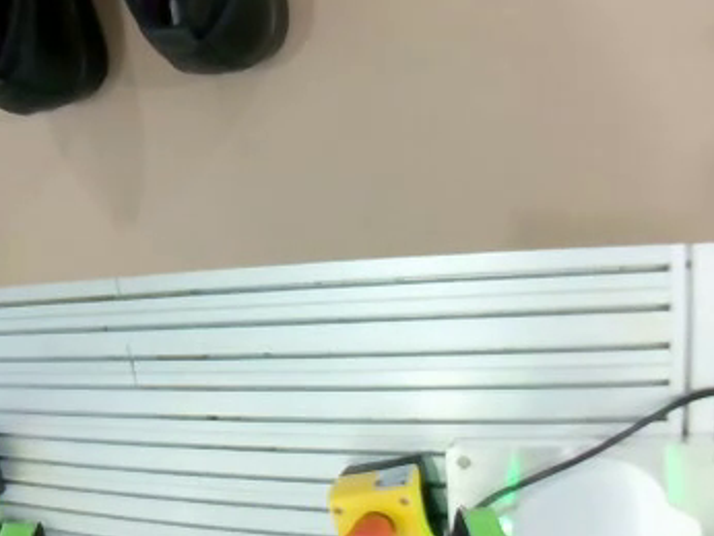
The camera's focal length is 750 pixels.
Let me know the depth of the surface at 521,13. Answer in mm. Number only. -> 391
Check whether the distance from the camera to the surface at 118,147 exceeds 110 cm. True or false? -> false
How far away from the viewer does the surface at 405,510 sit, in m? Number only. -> 0.573
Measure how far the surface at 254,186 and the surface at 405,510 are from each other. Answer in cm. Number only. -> 28.6
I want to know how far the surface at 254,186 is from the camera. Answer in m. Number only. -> 0.457
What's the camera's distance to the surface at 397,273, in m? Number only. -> 0.591
